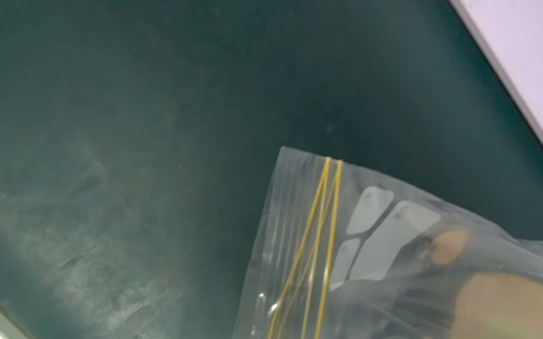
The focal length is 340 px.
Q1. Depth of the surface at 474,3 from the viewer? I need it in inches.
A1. The surface at 474,3 has a depth from the camera of 8.9 inches.

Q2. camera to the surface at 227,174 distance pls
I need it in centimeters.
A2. The camera sees the surface at 227,174 at a depth of 19.1 centimeters.

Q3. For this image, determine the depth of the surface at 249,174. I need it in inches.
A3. The distance between the lens and the surface at 249,174 is 7.6 inches.

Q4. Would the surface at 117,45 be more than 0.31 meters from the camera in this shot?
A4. No.

